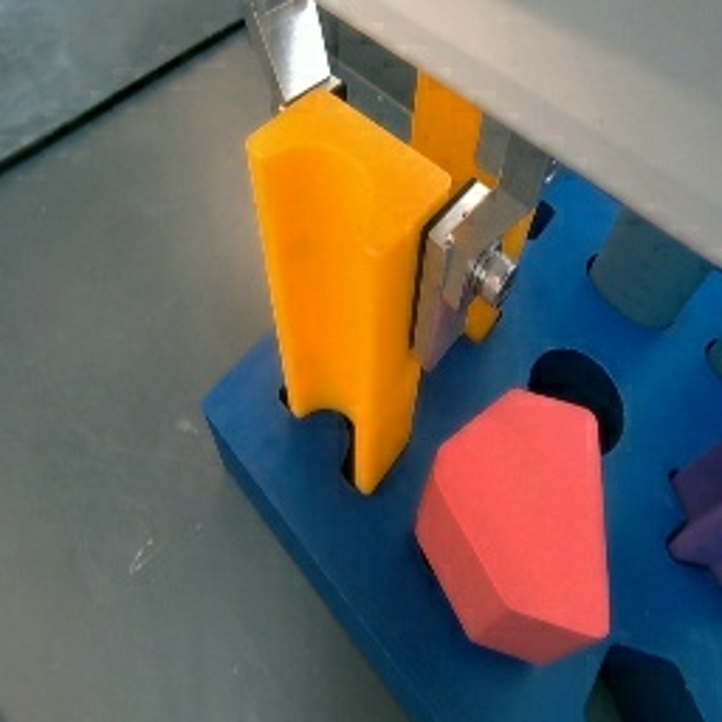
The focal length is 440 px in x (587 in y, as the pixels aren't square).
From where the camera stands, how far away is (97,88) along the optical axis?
357 millimetres

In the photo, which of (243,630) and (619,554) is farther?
(243,630)

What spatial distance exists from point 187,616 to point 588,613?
0.171m

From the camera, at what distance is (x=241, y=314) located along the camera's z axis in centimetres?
28.0

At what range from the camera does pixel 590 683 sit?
153 millimetres

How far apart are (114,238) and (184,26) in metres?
0.185

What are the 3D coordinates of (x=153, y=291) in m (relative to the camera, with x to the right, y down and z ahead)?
(-0.130, -0.034, 0.286)

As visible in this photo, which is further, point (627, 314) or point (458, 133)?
point (627, 314)

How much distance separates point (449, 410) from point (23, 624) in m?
0.210

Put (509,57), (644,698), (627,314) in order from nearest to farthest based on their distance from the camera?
(509,57) → (644,698) → (627,314)

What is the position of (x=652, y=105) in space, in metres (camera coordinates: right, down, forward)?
(0.041, -0.026, 0.059)

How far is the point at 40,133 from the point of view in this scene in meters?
0.337

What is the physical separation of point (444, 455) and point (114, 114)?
36.7 centimetres

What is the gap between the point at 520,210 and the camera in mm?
104

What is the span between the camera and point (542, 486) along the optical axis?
0.426 ft

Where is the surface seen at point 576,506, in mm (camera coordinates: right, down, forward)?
(65, 32, 127)

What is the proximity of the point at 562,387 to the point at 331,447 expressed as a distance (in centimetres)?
12.8

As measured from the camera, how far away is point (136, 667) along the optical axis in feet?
0.643

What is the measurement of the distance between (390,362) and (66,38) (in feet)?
1.220

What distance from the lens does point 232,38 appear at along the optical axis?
16.36 inches

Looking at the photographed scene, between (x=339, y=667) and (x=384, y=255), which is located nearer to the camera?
(x=384, y=255)

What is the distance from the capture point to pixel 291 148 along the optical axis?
118 mm

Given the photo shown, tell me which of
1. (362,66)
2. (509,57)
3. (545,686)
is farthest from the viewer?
(362,66)
